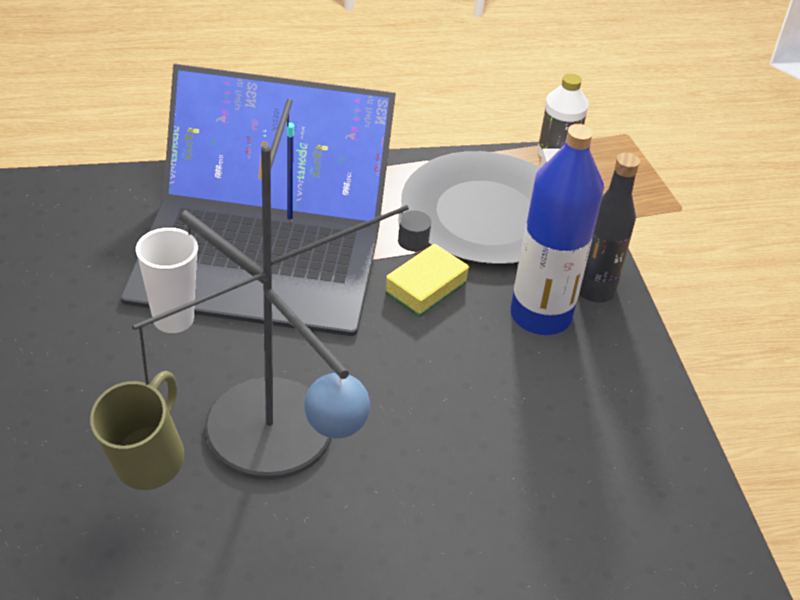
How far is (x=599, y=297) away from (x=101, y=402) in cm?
75.0

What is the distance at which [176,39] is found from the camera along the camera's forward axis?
3237 mm

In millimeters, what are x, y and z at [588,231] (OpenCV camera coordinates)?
(241, -87, 1491)

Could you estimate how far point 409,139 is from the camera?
9.769 feet

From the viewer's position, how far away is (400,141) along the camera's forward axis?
2.969m

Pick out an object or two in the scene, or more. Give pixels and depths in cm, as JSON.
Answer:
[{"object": "laptop", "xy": [230, 191], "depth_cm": 172.6}, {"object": "bottle", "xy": [562, 113], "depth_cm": 182.1}]

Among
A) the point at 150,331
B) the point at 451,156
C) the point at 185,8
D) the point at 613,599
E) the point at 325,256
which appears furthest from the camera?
the point at 185,8

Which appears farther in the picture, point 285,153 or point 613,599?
point 285,153

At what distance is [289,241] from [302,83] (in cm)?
22.8

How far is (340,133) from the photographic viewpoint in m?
1.695

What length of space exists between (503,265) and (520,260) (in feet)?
0.457

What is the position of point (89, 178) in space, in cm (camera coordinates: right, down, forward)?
(-47.3, -18.5, 178.0)

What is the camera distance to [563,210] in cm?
145.3

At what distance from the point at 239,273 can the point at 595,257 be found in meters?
0.495

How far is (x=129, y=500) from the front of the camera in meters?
1.363

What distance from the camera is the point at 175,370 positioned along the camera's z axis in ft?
4.963

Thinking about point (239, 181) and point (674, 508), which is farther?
point (239, 181)

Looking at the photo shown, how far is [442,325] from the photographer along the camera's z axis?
160.6 cm
